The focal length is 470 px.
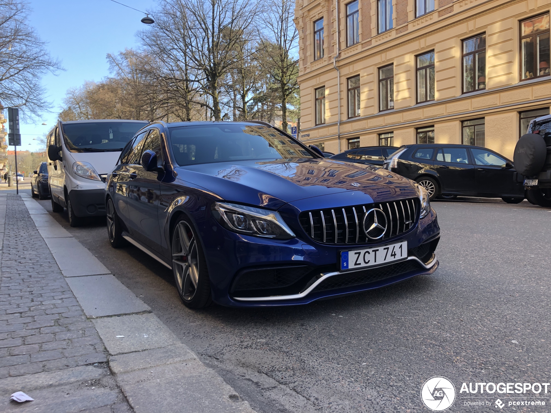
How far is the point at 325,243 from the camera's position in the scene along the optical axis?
3.11 m

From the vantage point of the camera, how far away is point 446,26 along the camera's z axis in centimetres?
1905

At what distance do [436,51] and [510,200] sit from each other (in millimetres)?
9684

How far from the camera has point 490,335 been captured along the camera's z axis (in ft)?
9.32

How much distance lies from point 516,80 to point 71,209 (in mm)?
15086

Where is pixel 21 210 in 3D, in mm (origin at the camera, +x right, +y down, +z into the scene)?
(-6493, 94, 12086)

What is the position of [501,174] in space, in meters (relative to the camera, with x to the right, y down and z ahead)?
(5.58, -0.80, 11.67)

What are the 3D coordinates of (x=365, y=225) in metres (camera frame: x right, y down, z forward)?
(0.61, 0.13, 3.21)

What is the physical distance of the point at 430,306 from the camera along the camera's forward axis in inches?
134

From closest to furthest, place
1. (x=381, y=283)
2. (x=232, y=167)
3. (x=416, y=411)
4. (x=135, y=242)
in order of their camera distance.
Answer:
(x=416, y=411), (x=381, y=283), (x=232, y=167), (x=135, y=242)

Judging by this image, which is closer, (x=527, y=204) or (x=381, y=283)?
(x=381, y=283)

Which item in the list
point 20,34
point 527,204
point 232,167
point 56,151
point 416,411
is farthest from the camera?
point 20,34

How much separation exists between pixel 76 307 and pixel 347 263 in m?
2.05

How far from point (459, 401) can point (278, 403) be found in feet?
2.68

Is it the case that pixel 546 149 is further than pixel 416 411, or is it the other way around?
pixel 546 149

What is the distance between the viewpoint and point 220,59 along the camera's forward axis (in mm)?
28469

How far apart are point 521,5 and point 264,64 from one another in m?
16.9

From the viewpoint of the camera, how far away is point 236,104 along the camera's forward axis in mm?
33938

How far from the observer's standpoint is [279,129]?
5.45 metres

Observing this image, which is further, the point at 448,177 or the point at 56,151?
the point at 448,177

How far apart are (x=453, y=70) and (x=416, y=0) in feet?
13.8

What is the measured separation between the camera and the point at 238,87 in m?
32.3

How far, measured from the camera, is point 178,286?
3773 mm
